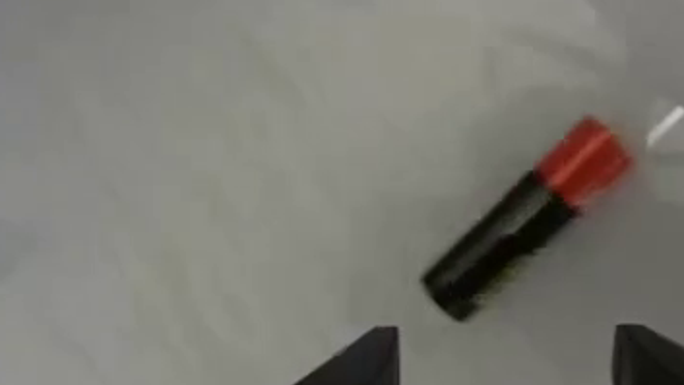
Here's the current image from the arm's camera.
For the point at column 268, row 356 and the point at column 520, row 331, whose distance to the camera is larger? point at column 268, row 356
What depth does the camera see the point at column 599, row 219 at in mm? 127
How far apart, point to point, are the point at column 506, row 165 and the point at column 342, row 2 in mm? 51
